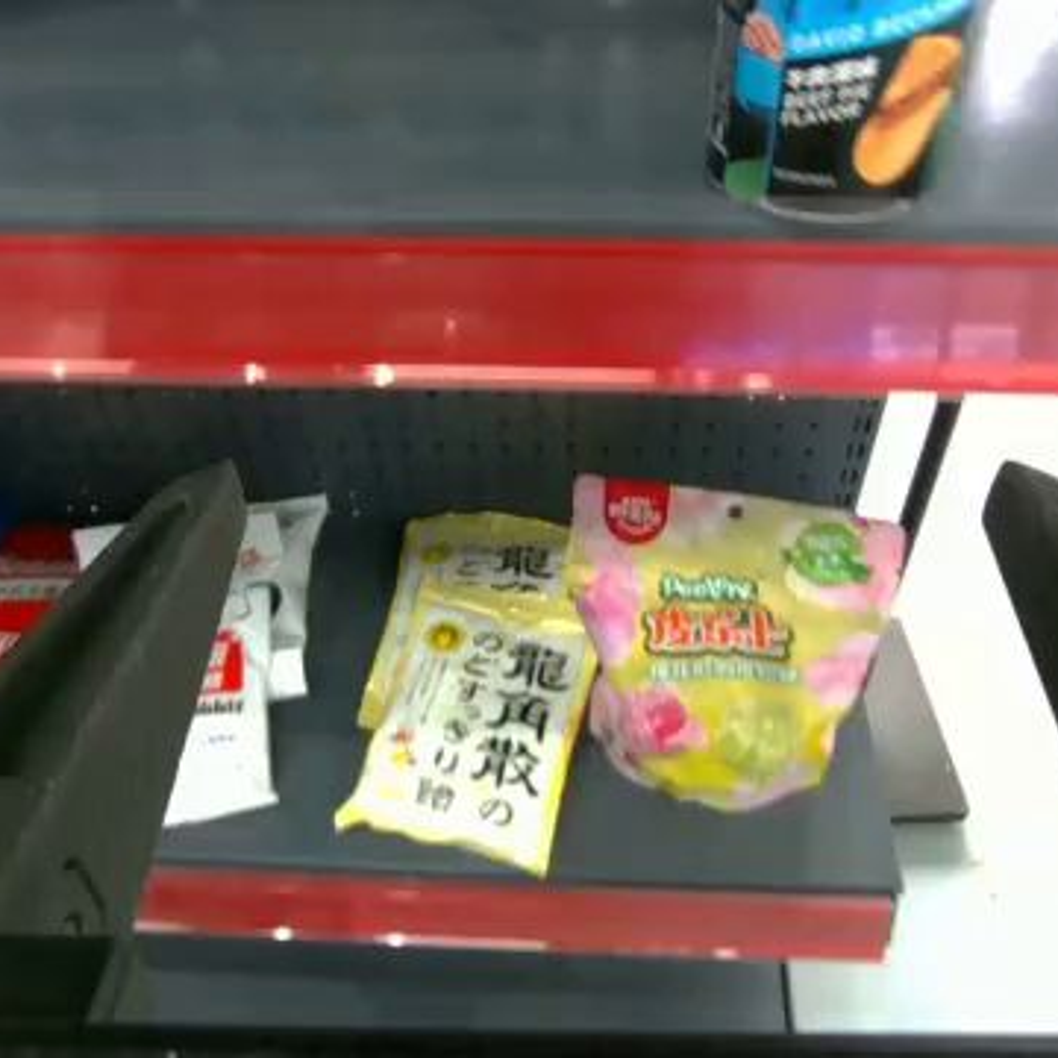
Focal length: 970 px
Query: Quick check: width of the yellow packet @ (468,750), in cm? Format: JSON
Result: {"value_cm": 12.0}
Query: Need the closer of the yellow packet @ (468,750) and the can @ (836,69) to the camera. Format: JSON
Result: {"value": "can"}
